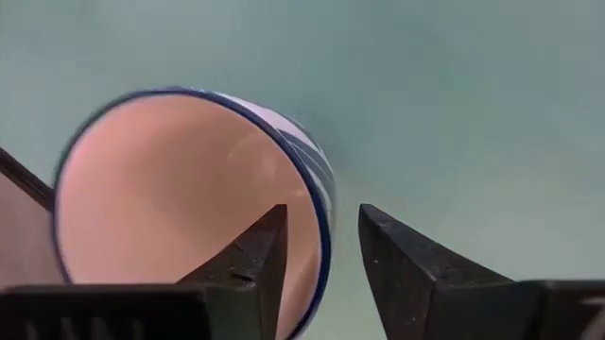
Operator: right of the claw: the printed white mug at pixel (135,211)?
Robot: no
